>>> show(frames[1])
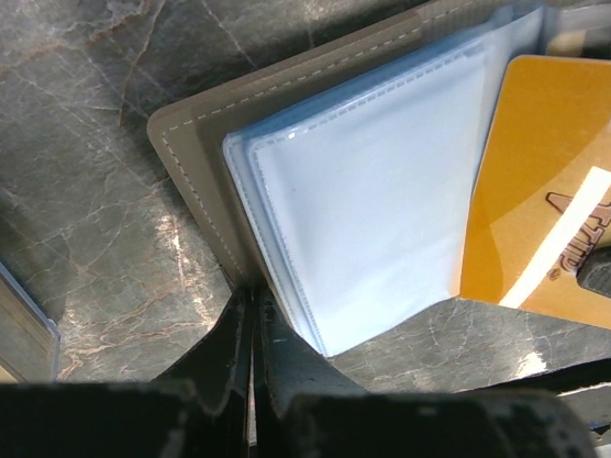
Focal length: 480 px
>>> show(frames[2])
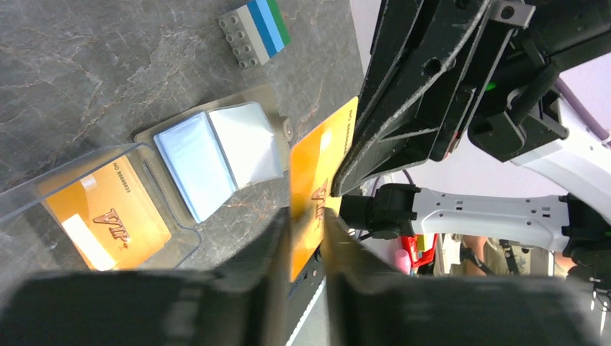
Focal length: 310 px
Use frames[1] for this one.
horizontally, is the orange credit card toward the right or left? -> Right.
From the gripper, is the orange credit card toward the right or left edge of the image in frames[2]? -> Left.
